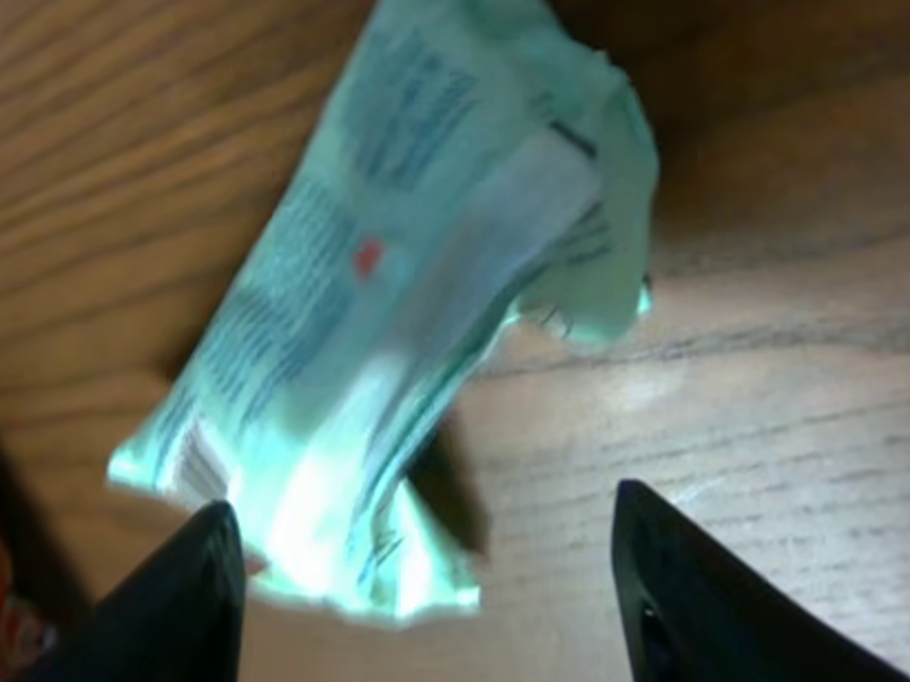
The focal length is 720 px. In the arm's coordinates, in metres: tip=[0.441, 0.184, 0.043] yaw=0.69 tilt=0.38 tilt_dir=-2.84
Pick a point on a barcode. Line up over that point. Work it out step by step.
Barcode: pixel (200, 472)
Going straight down, the gripper lands at: (501, 399)
Gap right in the picture ≈ -0.047 m
Gap up in the picture ≈ -0.008 m
Picture right, in the arm's axes = (cos(yaw), sin(yaw)) = (cos(0.69), sin(0.69)) = (0.771, 0.637)
Picture up, in the arm's axes = (-sin(yaw), cos(yaw)) = (-0.637, 0.771)
Move = gap right × picture right + gap up × picture up = -0.047 × (0.771, 0.637) + (-0.008) × (-0.637, 0.771) = (-0.031, -0.036) m
Target = tip + move = (0.441, 0.184) + (-0.031, -0.036) = (0.410, 0.148) m
Distance to move = √((-0.031)² + (-0.036)²) = 0.048 m
Lined up already (within 0.02 m)? 0.048 ≥ 0.02, so no
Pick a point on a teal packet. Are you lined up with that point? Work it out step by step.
Teal packet: pixel (461, 226)
Going straight down, the gripper lands at: (501, 399)
Gap right in the picture ≈ 0.001 m
Gap up in the picture ≈ 0.041 m
Picture right, in the arm's axes = (cos(yaw), sin(yaw)) = (cos(0.69), sin(0.69)) = (0.771, 0.637)
Picture up, in the arm's axes = (-sin(yaw), cos(yaw)) = (-0.637, 0.771)
Move = gap right × picture right + gap up × picture up = 0.001 × (0.771, 0.637) + 0.041 × (-0.637, 0.771) = (-0.025, 0.032) m
Target = tip + move = (0.441, 0.184) + (-0.025, 0.032) = (0.416, 0.216) m
Distance to move = √((-0.025)² + 0.032²) = 0.041 m
Lined up (within 0.02 m)? 0.041 ≥ 0.02, so no
